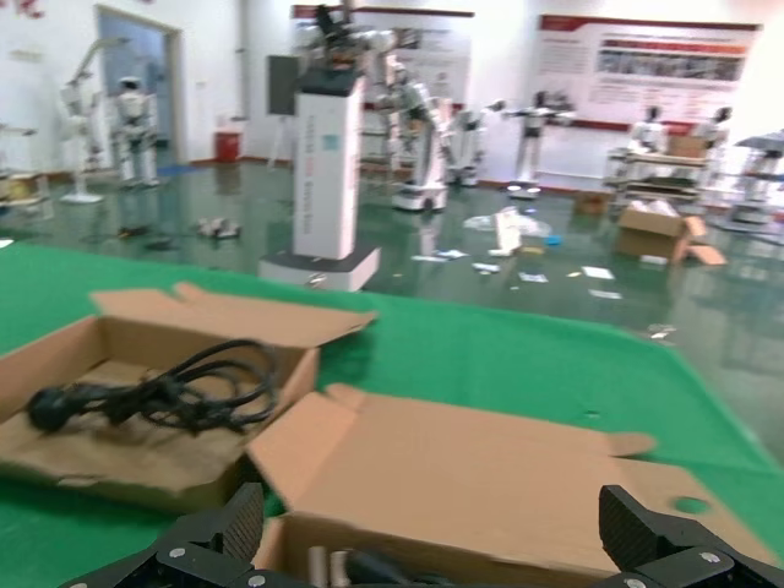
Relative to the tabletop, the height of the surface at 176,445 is zero centimetres.
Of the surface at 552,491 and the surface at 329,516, the surface at 329,516 is higher.
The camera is twenty-seven centimetres above the tabletop.
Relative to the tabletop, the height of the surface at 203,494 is four centimetres.
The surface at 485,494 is four centimetres above the tabletop.
